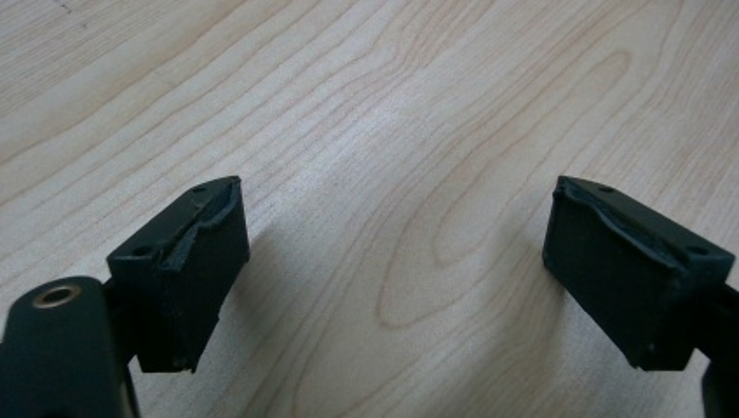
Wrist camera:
The spot at pixel (481,377) vs the spot at pixel (386,134), which is nearer the lens?
(A) the spot at pixel (481,377)
(B) the spot at pixel (386,134)
Answer: (A)
In this picture, how far from the camera is the spot at pixel (347,143)?
(A) 5.9 centimetres
(B) 22.5 centimetres
(C) 11.5 centimetres
(D) 3.0 centimetres
Answer: (C)
What's the distance to the spot at pixel (35,176) from the camera position?
(A) 2.3 centimetres
(B) 10.9 centimetres
(C) 1.1 centimetres
(D) 5.0 centimetres
Answer: (B)
Taking 20 centimetres as the threshold, is the spot at pixel (736,202) beyond it from the camera?
(A) Yes
(B) No
Answer: (B)
What's the depth of the spot at pixel (359,283) in this frame?
(A) 5.4 centimetres
(B) 17.5 centimetres
(C) 31.4 centimetres
(D) 9.8 centimetres
Answer: (D)
camera to the spot at pixel (649,168) distance pls
(A) 11.1 centimetres
(B) 2.5 centimetres
(C) 5.3 centimetres
Answer: (A)
